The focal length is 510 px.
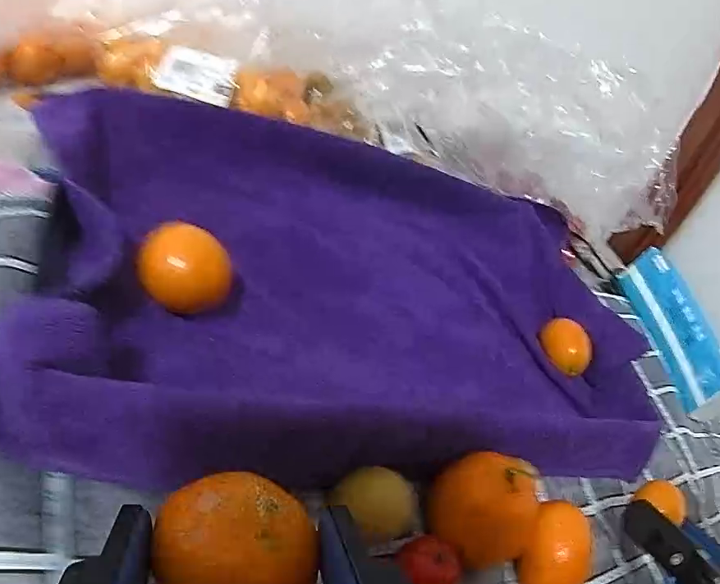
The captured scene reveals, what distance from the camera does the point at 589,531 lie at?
0.561 feet

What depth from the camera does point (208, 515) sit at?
0.091 meters

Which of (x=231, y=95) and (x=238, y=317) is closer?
(x=238, y=317)

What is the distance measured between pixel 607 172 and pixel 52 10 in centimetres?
55.5

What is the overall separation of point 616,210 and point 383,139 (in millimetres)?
339

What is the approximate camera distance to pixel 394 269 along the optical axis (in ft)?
0.938

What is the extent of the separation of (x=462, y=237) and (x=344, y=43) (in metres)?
0.183

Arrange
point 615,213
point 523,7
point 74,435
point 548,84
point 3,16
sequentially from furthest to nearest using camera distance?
point 615,213 > point 523,7 > point 548,84 > point 3,16 > point 74,435

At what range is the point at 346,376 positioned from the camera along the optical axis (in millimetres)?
204

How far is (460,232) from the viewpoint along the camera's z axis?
1.194 ft

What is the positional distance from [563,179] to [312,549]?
0.421 meters

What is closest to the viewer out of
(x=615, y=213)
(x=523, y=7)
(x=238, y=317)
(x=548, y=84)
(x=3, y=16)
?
(x=238, y=317)

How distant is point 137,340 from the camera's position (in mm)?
164

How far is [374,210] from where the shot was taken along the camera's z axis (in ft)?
1.078

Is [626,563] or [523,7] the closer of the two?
[626,563]

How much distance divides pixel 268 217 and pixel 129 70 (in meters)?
0.184

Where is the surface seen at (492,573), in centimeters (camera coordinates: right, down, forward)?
(5.8, 10.5, 17.2)

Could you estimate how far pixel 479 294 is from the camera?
12.38 inches

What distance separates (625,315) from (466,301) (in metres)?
0.224

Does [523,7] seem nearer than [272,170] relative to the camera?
No

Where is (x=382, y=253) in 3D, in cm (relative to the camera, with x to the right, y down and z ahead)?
(1.3, -2.3, 29.3)

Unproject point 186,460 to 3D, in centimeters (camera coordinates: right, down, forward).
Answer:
(-4.8, 4.7, 12.8)

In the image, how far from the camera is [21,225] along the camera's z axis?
182 millimetres
